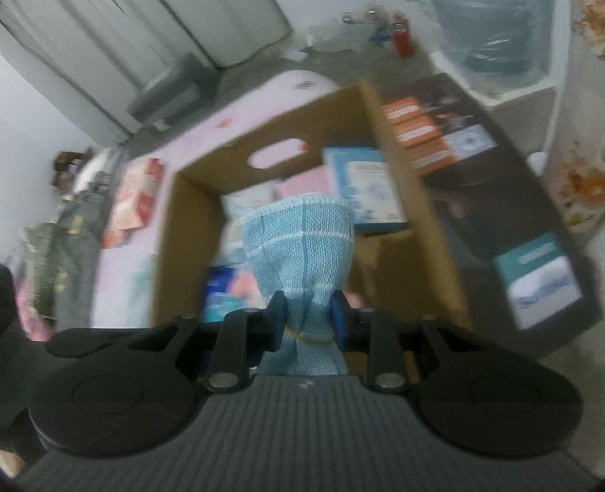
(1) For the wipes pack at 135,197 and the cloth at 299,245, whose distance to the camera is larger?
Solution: the wipes pack
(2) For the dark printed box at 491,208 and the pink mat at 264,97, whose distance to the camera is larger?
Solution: the pink mat
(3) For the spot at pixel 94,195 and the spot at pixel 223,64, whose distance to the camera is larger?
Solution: the spot at pixel 223,64
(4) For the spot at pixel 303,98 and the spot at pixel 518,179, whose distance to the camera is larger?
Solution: the spot at pixel 303,98
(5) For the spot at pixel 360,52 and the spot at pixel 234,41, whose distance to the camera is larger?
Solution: the spot at pixel 234,41
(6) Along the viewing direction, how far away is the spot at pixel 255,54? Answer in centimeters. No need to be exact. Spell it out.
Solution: two hundred five centimetres
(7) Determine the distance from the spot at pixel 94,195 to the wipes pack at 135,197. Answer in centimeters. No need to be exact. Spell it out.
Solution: twenty-five centimetres
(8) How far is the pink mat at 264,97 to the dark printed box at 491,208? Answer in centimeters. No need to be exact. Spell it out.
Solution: fifty-three centimetres
